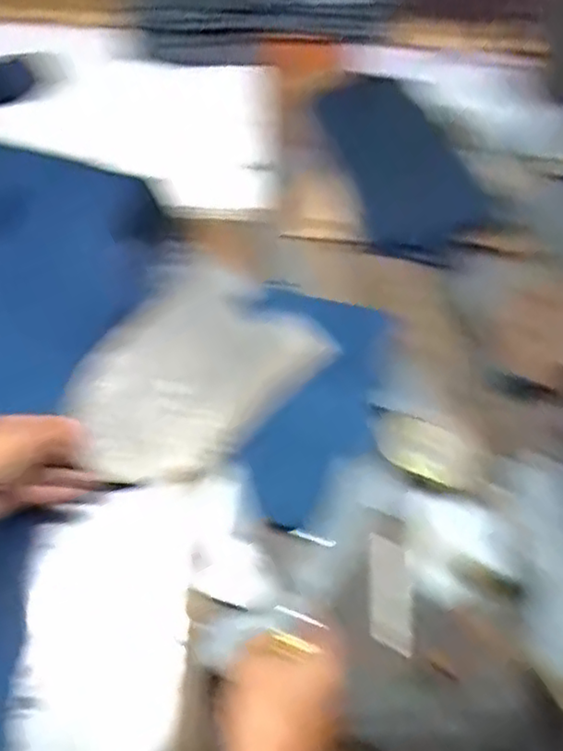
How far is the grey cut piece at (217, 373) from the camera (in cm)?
63.1
